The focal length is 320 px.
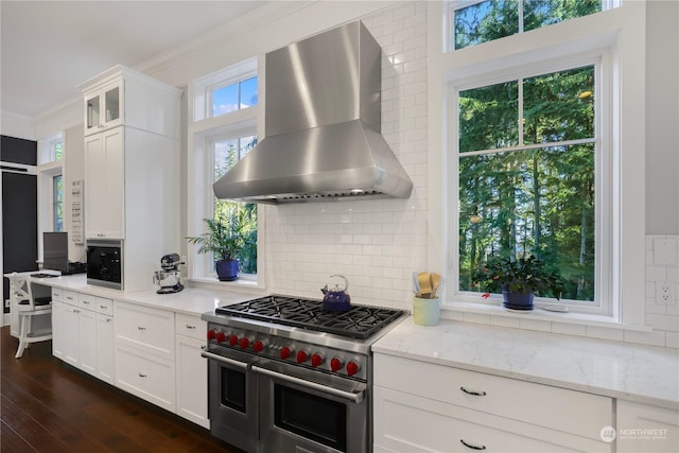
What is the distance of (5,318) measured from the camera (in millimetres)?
5148

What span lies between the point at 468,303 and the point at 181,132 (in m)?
3.30

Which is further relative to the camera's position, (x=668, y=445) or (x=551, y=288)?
(x=551, y=288)

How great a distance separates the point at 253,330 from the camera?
197cm

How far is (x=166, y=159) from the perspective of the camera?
3352mm

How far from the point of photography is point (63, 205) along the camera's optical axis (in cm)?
521

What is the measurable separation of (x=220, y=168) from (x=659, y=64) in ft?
11.2

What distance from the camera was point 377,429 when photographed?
1600 millimetres

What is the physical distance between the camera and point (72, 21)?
2.89 metres

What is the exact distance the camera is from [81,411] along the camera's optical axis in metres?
2.69

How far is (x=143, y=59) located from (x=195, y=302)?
2.91m

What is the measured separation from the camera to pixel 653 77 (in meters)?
1.59

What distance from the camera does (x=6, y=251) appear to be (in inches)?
203

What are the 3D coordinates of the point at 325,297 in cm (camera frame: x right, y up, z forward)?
(-10, -48, 216)

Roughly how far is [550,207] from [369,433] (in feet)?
5.50

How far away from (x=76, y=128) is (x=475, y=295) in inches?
229

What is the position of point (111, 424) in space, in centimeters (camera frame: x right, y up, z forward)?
(-178, -155, 248)

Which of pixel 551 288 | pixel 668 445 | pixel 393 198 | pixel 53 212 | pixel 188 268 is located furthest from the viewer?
pixel 53 212

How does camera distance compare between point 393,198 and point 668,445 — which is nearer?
point 668,445

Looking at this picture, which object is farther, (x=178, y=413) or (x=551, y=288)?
(x=178, y=413)

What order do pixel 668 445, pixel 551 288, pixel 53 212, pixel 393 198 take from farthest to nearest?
pixel 53 212
pixel 393 198
pixel 551 288
pixel 668 445

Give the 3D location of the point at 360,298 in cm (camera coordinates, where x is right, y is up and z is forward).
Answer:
(15, -54, 236)

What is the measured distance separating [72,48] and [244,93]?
1912 mm
